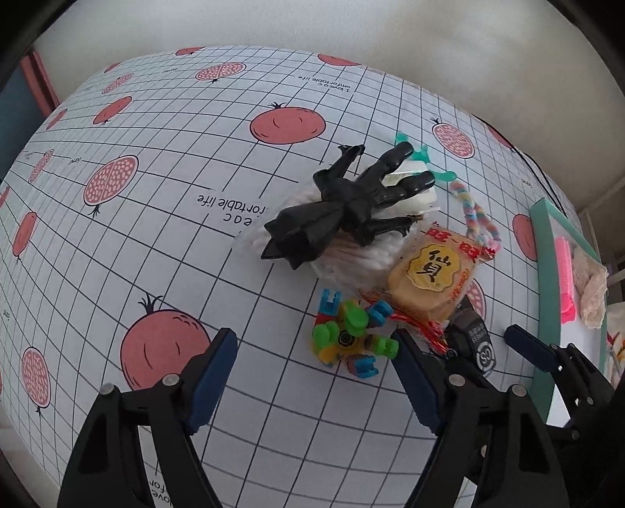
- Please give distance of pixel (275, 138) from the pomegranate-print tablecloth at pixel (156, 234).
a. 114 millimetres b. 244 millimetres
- a.
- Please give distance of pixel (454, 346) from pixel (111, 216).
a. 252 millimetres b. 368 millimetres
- a.
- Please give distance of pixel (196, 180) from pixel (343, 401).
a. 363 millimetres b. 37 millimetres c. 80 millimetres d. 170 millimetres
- d.
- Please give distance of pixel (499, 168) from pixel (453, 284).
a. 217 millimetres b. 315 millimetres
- a.
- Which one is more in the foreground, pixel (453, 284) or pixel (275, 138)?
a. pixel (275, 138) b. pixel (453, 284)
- b.
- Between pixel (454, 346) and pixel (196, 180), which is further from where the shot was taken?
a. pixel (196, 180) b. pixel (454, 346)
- a.
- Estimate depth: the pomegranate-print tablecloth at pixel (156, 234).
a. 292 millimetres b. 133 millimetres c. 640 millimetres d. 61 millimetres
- b.
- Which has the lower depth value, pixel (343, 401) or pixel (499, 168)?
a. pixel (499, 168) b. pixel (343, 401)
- b.
